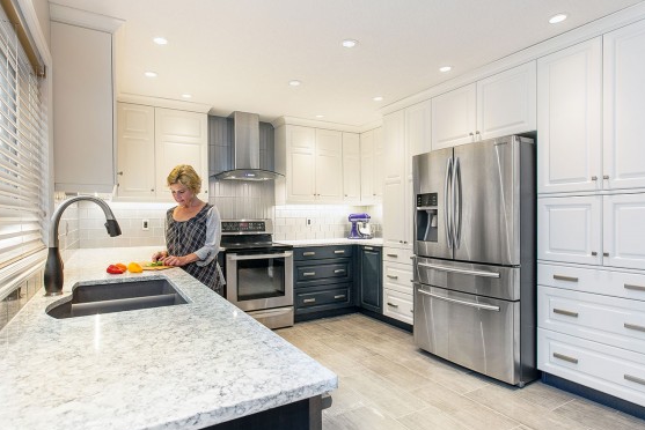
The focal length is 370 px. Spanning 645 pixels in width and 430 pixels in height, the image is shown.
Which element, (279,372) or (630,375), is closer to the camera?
(279,372)

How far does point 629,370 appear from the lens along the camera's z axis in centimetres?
217

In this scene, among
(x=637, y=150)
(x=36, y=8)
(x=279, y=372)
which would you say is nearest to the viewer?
(x=279, y=372)

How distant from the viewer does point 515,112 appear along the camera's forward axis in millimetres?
2709

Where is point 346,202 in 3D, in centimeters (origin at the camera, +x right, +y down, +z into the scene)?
(31, -16, 476)

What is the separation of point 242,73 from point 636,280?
2957mm

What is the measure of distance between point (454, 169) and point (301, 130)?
2130 millimetres

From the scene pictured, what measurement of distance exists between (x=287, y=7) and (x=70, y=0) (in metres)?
1.14

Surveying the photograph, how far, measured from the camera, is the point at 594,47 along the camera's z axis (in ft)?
7.57

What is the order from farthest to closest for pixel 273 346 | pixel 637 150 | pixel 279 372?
pixel 637 150, pixel 273 346, pixel 279 372

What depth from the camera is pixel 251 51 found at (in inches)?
100

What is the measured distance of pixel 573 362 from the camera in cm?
241

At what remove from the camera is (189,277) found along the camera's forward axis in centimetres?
174

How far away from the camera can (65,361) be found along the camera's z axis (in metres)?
0.72

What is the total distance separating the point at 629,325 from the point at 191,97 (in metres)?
3.73

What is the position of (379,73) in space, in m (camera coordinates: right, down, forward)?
(0.46, -1.16, 3.00)

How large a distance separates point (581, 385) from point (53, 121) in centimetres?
347

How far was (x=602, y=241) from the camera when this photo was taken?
2.28 meters

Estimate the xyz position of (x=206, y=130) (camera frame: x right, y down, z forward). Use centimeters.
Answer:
(-125, -92, 385)

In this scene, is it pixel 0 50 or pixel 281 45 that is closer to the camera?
pixel 0 50

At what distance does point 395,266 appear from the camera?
3.79 m

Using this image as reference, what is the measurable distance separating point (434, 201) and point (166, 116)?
272 cm

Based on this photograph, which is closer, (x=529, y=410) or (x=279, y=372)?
(x=279, y=372)
